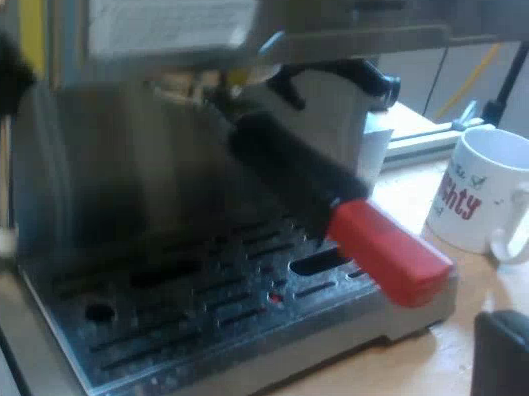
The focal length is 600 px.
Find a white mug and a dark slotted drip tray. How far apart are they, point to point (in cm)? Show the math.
White mug: at (481, 203), depth ≈ 55.0 cm
Dark slotted drip tray: at (159, 306), depth ≈ 37.8 cm
Gap in the image plane ≈ 28.3 cm
Depth gap = 55.0 − 37.8 = 17.2 cm
Total distance = √(gap in the image plane² + depth gap²) = √(28.3² + 17.2²) = 33.1 cm
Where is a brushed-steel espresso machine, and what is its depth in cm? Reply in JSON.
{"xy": [159, 273], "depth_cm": 40.3}
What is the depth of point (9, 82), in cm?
30.7
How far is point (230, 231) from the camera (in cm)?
45.1
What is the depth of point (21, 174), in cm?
35.2
